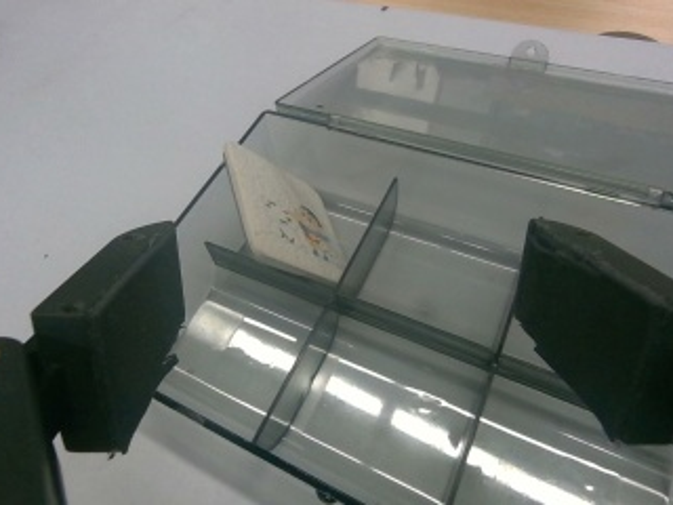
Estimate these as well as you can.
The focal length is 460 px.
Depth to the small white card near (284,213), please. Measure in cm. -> approximately 17.5 cm
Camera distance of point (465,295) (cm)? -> approximately 18.7 cm
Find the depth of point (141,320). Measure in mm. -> approximately 78 mm
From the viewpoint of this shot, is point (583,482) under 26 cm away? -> yes
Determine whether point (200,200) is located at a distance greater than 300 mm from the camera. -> no
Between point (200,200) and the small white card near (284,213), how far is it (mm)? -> approximately 33 mm
